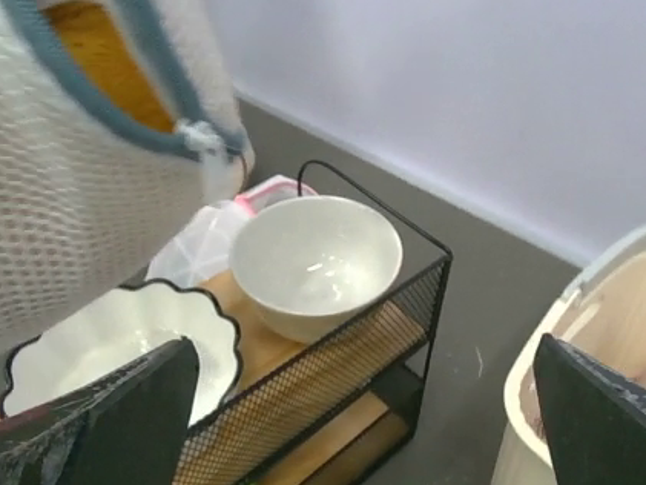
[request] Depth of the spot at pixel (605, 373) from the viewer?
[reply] 11.4 cm
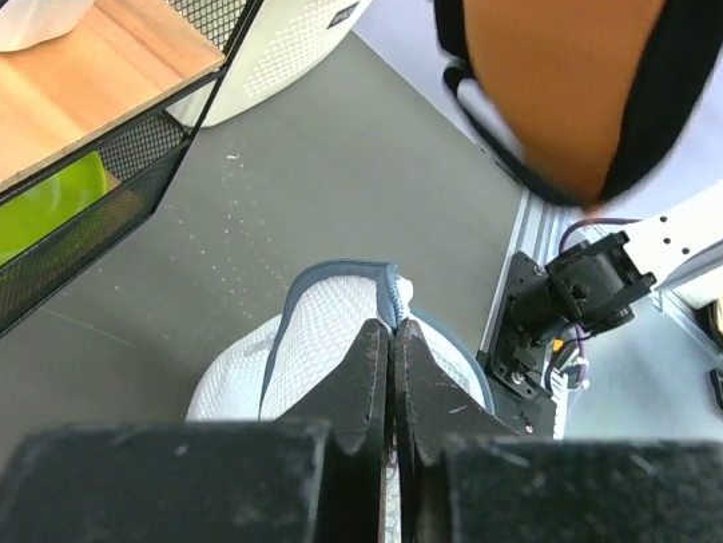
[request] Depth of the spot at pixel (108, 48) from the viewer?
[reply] 24.9 cm
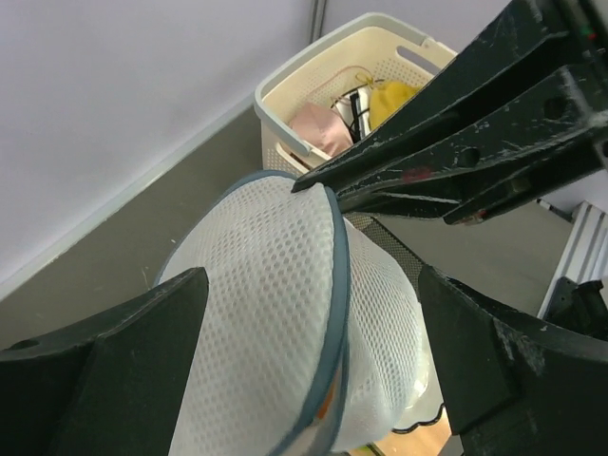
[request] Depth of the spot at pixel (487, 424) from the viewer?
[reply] 8.9 cm
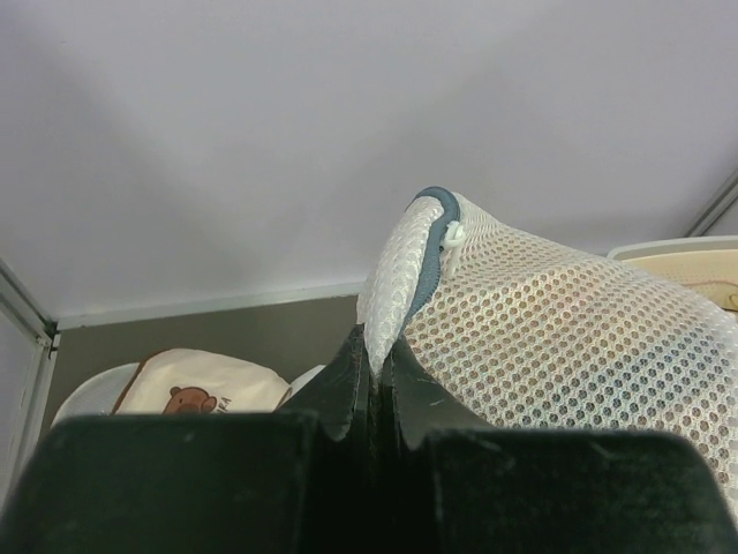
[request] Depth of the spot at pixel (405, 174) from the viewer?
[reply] 64.1 cm
